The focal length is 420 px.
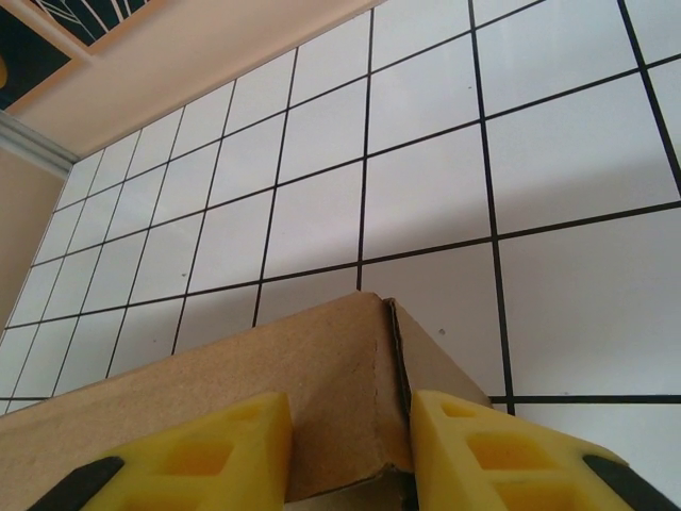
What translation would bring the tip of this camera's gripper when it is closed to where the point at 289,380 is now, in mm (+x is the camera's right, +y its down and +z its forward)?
(-15, -5, 11)

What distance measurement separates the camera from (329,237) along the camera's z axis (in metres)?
0.348

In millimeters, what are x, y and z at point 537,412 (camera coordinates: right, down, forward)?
(104, 80, 220)

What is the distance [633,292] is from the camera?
21.9cm

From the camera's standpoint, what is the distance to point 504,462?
0.072 m

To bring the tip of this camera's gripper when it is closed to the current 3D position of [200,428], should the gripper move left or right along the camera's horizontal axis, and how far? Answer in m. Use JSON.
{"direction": "left", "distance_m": 0.027}

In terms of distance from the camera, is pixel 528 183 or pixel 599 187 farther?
pixel 528 183

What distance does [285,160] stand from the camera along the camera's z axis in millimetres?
421

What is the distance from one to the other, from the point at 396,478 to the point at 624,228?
218 millimetres

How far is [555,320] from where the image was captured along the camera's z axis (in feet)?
0.765

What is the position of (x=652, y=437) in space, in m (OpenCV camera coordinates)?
(0.144, 0.082, 0.192)

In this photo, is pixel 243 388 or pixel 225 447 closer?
pixel 225 447

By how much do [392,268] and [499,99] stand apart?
0.494 ft

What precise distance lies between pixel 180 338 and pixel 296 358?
0.326 m

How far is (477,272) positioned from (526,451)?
0.689 ft

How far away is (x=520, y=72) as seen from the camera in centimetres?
31.1

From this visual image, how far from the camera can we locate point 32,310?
1.960ft

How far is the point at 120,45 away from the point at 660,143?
616 millimetres

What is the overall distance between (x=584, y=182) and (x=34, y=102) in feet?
2.593

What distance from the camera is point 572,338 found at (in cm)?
22.6

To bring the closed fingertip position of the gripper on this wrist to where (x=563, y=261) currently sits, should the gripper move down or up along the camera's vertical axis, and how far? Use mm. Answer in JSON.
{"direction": "up", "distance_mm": 34}

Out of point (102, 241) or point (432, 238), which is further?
point (102, 241)

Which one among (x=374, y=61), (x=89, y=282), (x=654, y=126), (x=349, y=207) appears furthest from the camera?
(x=89, y=282)

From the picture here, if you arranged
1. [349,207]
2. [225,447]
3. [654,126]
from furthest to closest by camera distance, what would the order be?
[349,207] > [654,126] > [225,447]

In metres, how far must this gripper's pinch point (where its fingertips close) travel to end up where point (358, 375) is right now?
0.009

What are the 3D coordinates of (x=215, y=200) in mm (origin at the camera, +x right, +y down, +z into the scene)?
(-136, -65, 458)

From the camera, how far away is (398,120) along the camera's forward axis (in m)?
0.359
